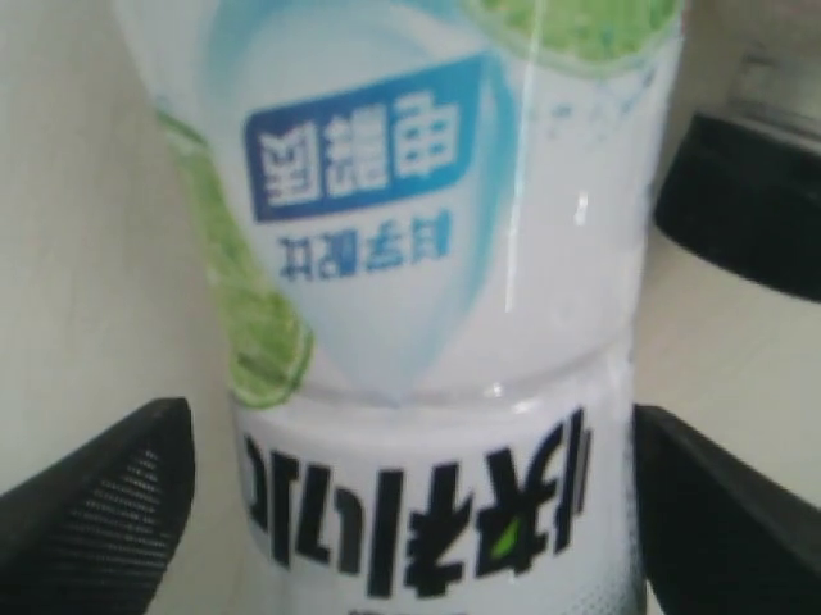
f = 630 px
Query: Am I, at my fingertips, closer than 3.8 centimeters to the white-labelled bottle near 423,320? Write 1 for yes and 0 for no.
Result: 0
